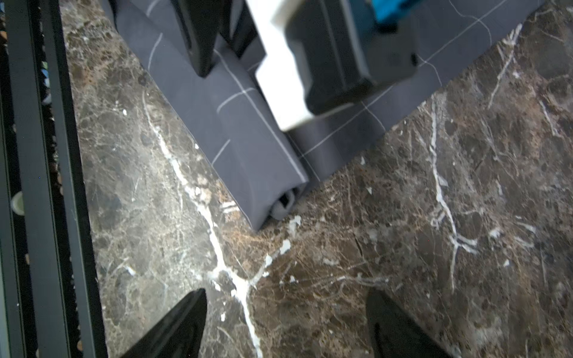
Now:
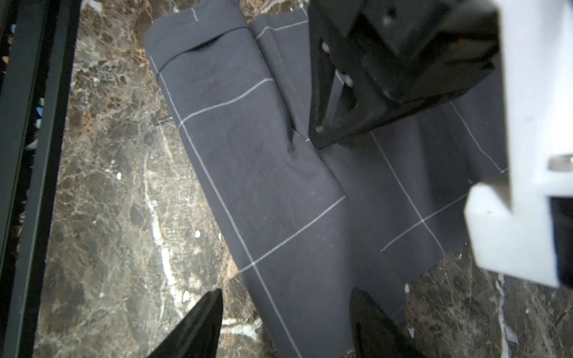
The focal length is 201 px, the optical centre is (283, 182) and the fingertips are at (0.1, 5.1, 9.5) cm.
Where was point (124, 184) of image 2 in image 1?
[130, 118]
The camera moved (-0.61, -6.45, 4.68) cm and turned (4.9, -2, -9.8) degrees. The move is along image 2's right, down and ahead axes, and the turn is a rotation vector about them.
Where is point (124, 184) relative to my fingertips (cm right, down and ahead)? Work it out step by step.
In image 1: (130, 118)
Lens distortion: small
Corrected for the turn = (130, 118) rotated by (-4.9, 2, 9.8) degrees = (156, 115)
Disparity in y = 115 − 184 = -69 px
Pixels from centre = 115 − 182 = -67 px
Depth = (focal length × move down − pixels from centre × move ahead) ÷ disparity = (201 × (-6.45) − (-67) × 4.68) ÷ (-69) = (-1296.45 − (-313.56)) ÷ (-69) = -982.89 ÷ (-69) = 14.2 cm
Right of the camera = (x − centre x) × depth ÷ focal length = (124 − 283) × 14.2 ÷ 201 = -11.2 cm
Down from the camera = (y − centre y) × depth ÷ focal length = (184 − 182) × 14.2 ÷ 201 = 0.1 cm
Offset = (right, down, depth) − fingertips = (-11.2, 0.1, 14.2) − (0.1, 5.1, 9.5) = (-11.3, -5.0, 4.7) cm
If I closed now, would that point be between the fingertips? no
